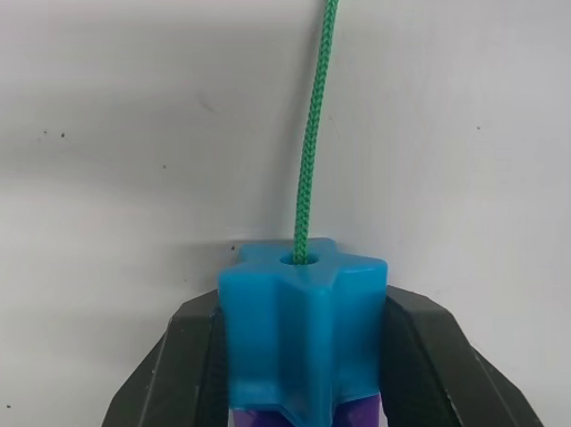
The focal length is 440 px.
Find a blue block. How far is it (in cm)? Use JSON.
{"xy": [301, 323], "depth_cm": 7.6}
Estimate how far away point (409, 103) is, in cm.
9.4
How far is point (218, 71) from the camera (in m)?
0.094
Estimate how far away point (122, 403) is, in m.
0.065
